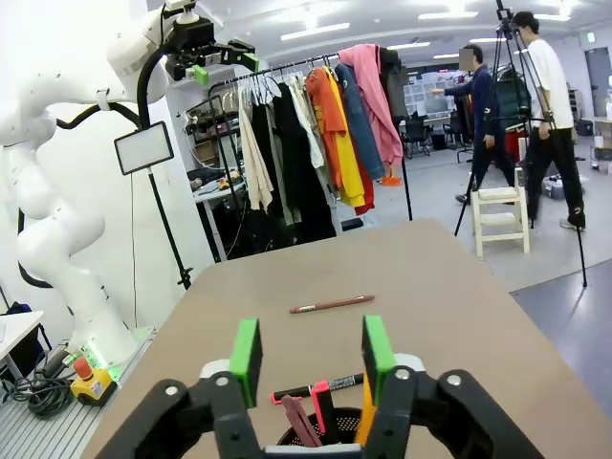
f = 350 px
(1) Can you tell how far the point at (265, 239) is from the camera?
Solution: 315.2 centimetres.
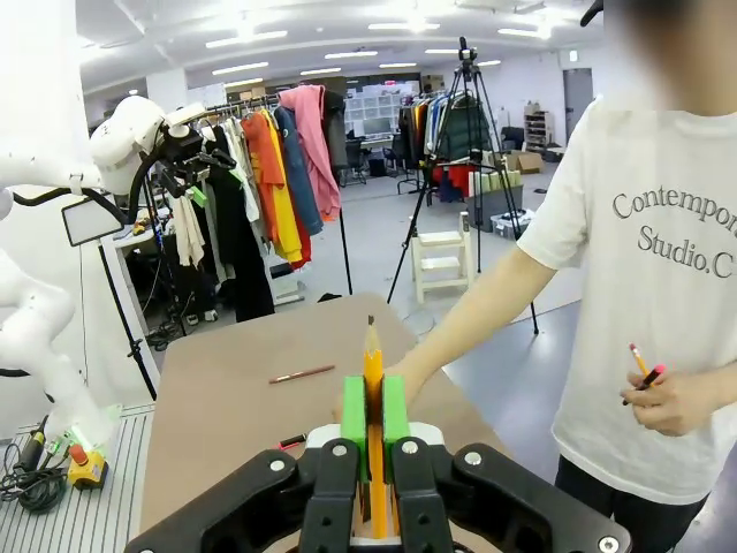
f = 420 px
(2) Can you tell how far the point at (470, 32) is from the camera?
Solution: 536.2 centimetres.
